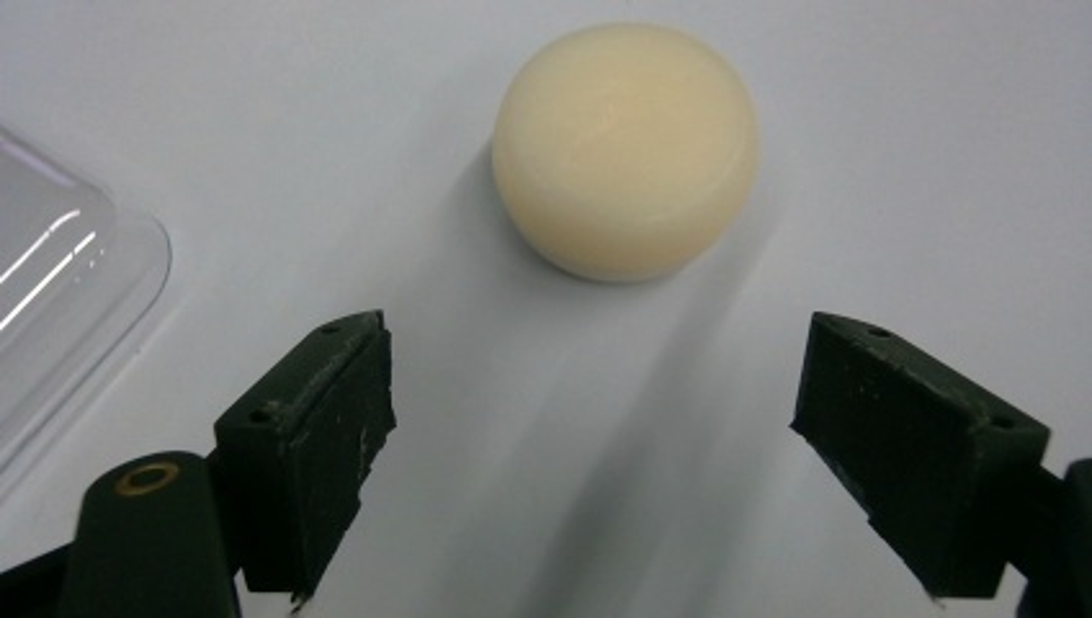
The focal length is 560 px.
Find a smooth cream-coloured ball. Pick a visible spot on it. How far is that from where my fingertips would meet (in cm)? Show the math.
Where the fingertips would meet: pixel (593, 346), depth ≈ 11.4 cm
Smooth cream-coloured ball: pixel (627, 130), depth ≈ 13.2 cm
Forward = object depth - fingertip depth = 13.2 - 11.4 = 1.8 cm
Right of the fingertips ≈ 1.0 cm
Down from the fingertips ≈ -5.0 cm
Distance = √(forward² + right² + down²) = √(1.8² + 1.0² + (-5.0)²) = 5.4 cm
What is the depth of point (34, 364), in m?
0.15
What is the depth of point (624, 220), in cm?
12.8
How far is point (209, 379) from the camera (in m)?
0.16
